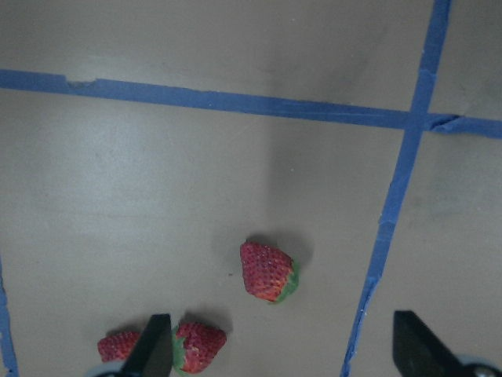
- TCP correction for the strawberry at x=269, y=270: 0.003 metres left, 0.008 metres up.
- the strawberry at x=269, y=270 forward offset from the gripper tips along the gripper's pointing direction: 0.045 metres.
